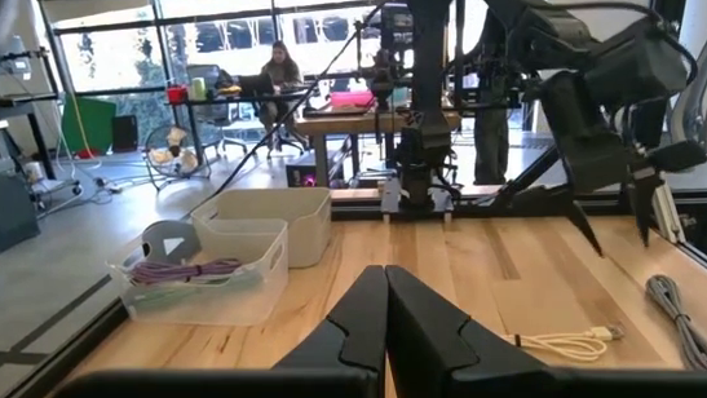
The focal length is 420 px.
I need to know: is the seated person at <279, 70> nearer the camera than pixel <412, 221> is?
No.
